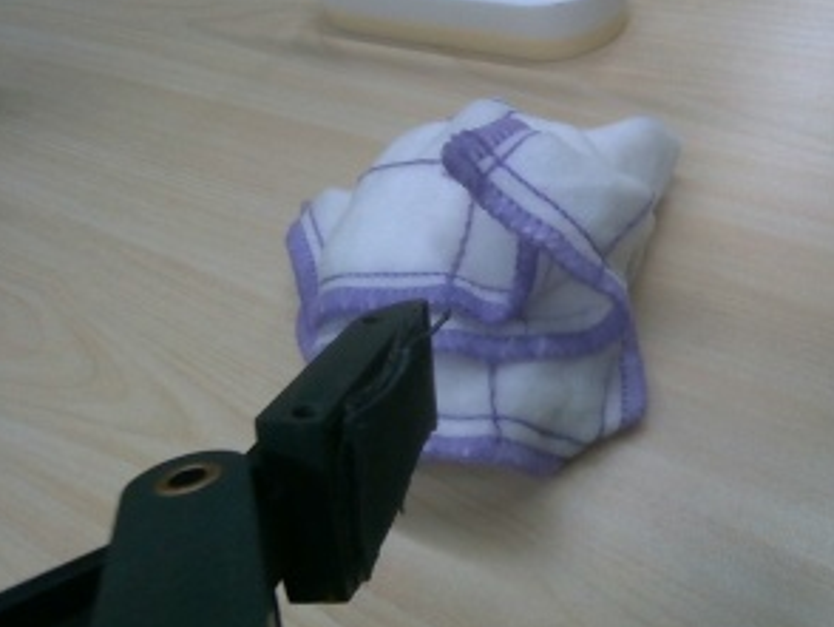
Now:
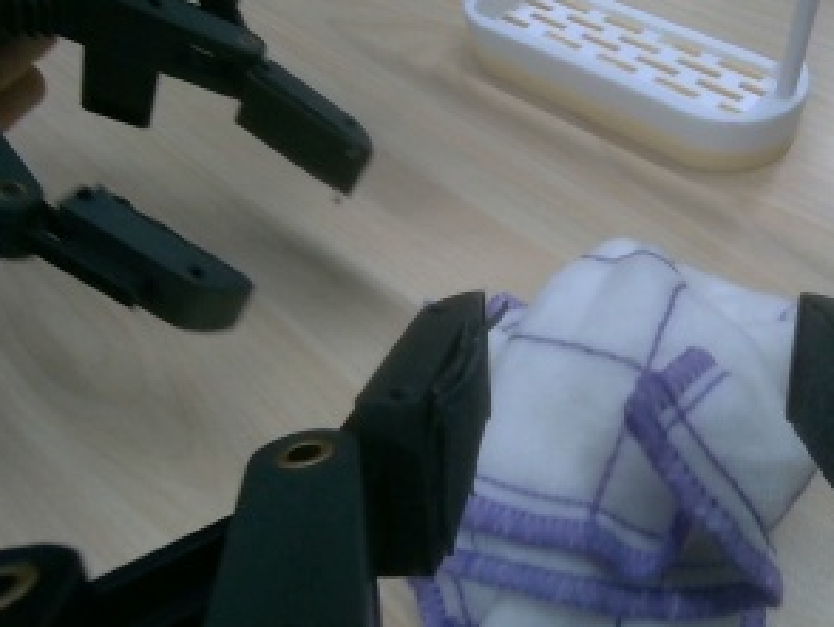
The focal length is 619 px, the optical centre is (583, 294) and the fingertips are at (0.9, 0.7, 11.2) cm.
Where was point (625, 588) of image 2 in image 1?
[492, 338]
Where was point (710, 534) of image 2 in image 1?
[540, 247]
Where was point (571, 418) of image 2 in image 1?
[420, 212]
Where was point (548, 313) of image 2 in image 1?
[394, 150]
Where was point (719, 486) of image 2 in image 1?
[541, 208]
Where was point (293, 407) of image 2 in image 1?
[191, 319]
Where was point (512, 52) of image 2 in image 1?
[358, 0]
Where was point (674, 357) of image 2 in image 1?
[488, 123]
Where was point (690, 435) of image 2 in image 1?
[510, 175]
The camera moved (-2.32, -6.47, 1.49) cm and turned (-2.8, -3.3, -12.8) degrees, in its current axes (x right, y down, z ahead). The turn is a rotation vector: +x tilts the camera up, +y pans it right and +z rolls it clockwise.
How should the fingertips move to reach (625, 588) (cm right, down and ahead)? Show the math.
Same point in image 1: (492, 338)
Lens distortion: small
With the camera's turn undone = (492, 338) rotated by (2.8, 3.3, 12.8) degrees = (524, 291)
Parallax in y = 291 - 588 = -297 px
Pixels from centre = 291 - 294 = -3 px
Depth = (focal length × move down - pixels from centre × move ahead) / parallax = (619 × (-6.47) - (-3) × 1.49) / (-297) = (-4004.93 - (-4.47)) / (-297) = -4000.46 / (-297) = 13.5 cm
Right of the camera = (x - centre x) × depth / focal length = (625 - 583) × 13.5 / 619 = 0.9 cm
Down from the camera = (y - centre y) × depth / focal length = (588 - 294) × 13.5 / 619 = 6.4 cm
Offset = (right, down, depth) - fingertips = (0.9, 6.4, 13.5) - (0.9, 0.7, 11.2) = (0.0, 5.7, 2.3) cm
Between the fingers? no
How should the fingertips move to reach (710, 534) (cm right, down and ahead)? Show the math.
Same point in image 1: (540, 247)
Lens distortion: small
With the camera's turn undone = (540, 247) rotated by (2.8, 3.3, 12.8) degrees = (590, 212)
Parallax in y = 212 - 534 = -322 px
Pixels from centre = 212 - 294 = -82 px
Depth = (focal length × move down - pixels from centre × move ahead) / parallax = (619 × (-6.47) - (-82) × 1.49) / (-322) = (-4004.93 - (-122.18)) / (-322) = -3882.75 / (-322) = 12.1 cm
Right of the camera = (x - centre x) × depth / focal length = (710 - 583) × 12.1 / 619 = 2.5 cm
Down from the camera = (y - centre y) × depth / focal length = (534 - 294) × 12.1 / 619 = 4.7 cm
Offset = (right, down, depth) - fingertips = (2.5, 4.7, 12.1) - (0.9, 0.7, 11.2) = (1.6, 4.0, 0.9) cm
Between the fingers? no
